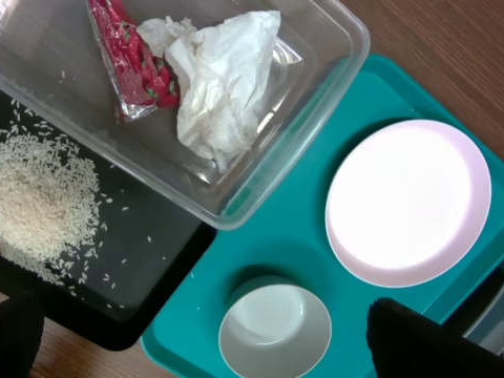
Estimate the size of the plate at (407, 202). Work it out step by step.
True size ≈ 18.9 cm
Edge pixels: (344, 266), (470, 140)
Size in the image = √((470 − 344)² + (266 − 140)²) = 178 px
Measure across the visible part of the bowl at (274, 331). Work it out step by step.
True size ≈ 11.9 cm
Edge pixels: (221, 328), (331, 328)
Size in the image = 331 − 221 = 110 px
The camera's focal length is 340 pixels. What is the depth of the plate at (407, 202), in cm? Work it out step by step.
Depth = focal length × true size ÷ size in the image = 340 × 18.9 ÷ 178 = 36.1 cm
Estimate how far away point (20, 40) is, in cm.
31.9
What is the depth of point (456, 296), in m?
0.410
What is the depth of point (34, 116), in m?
0.337
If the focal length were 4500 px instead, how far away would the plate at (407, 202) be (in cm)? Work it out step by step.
Depth = focal length × true size ÷ size in the image = 4500 × 18.9 ÷ 178 = 477.8 cm
